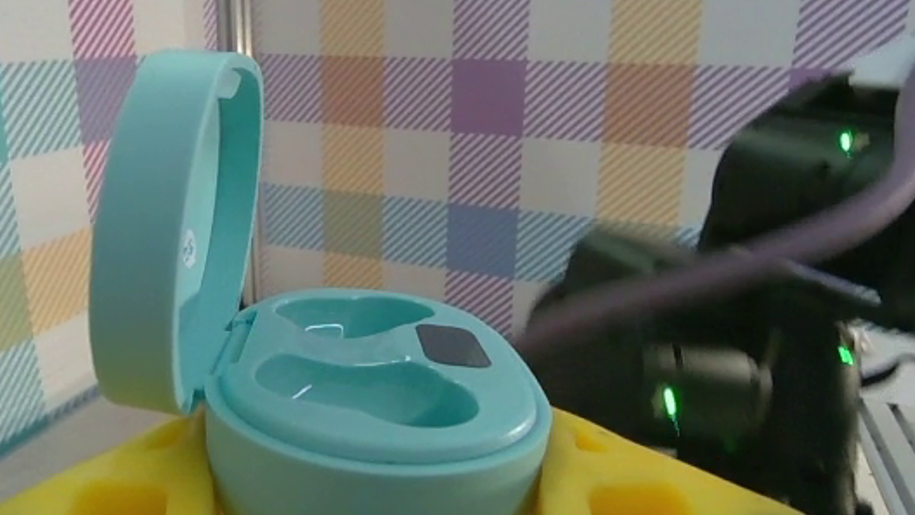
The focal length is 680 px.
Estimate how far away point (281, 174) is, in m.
0.937
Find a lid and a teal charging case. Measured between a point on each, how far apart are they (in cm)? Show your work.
Lid: pixel (177, 200), depth: about 6.5 cm
Teal charging case: pixel (376, 422), depth: about 6.5 cm
Difference in the image plane: about 2.9 cm
Depth difference = 6.5 - 6.5 = 0.0 cm
Straight-line distance = sqrt(difference in the image plane^2 + depth difference^2) = sqrt(2.9^2 + 0.0^2) = 2.9 cm
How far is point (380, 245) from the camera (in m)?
0.902
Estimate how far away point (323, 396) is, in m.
0.079
